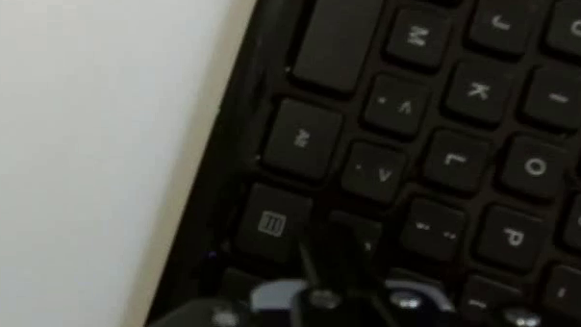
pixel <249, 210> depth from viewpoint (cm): 18
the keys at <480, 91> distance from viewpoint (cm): 19
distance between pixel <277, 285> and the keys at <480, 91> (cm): 8
